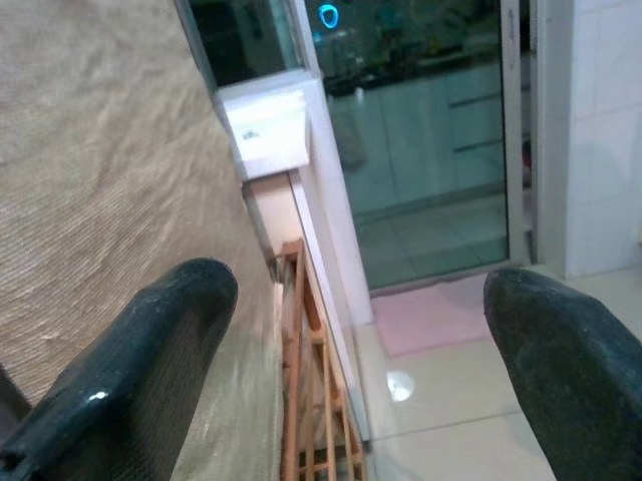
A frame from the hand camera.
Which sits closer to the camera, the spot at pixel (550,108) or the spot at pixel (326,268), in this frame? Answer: the spot at pixel (326,268)
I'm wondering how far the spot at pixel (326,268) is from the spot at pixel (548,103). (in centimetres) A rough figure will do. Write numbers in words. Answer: eighty-six centimetres
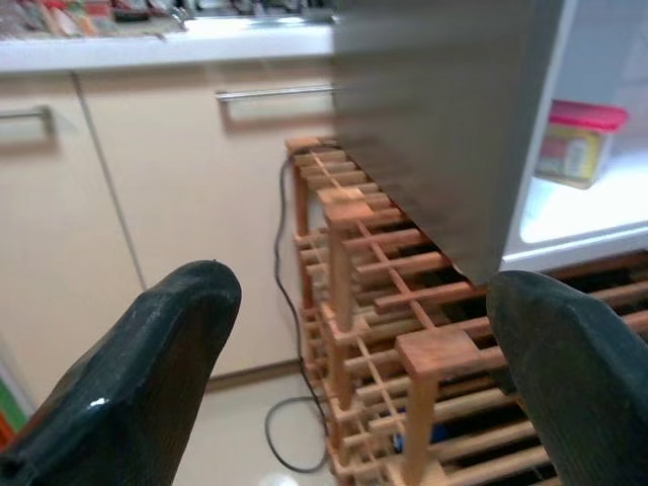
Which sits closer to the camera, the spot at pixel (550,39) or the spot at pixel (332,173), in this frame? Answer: the spot at pixel (550,39)
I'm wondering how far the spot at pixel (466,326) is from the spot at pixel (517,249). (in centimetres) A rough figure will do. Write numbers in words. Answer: eight centimetres
